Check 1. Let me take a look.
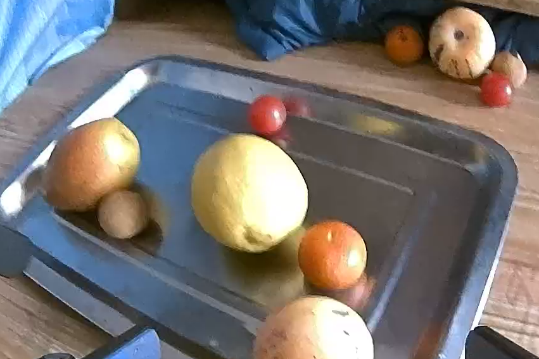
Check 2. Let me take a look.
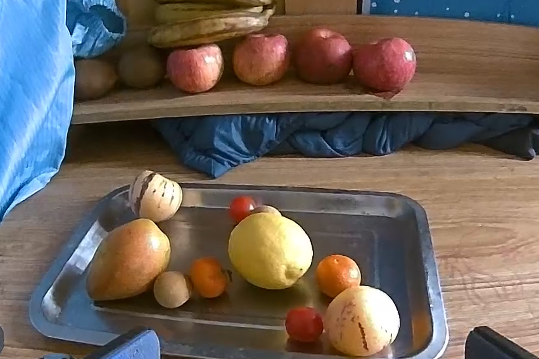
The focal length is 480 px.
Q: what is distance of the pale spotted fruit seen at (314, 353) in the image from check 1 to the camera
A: Measured from the camera, the pale spotted fruit seen at (314, 353) in the image from check 1 is 6.4 inches away.
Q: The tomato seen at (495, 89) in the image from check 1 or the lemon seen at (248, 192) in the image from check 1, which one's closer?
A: Looking at the lemon seen at (248, 192) in the image from check 1 and the tomato seen at (495, 89) in the image from check 1, the camera sits closer to the lemon.
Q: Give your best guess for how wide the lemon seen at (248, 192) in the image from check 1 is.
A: A grasp on the lemon seen at (248, 192) in the image from check 1 requires a jaw opening of about 2.1 inches.
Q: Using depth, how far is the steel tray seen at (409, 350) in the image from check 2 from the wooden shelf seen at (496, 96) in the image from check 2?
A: The actual distance between the steel tray seen at (409, 350) in the image from check 2 and the wooden shelf seen at (496, 96) in the image from check 2 is close to 13.1 inches.
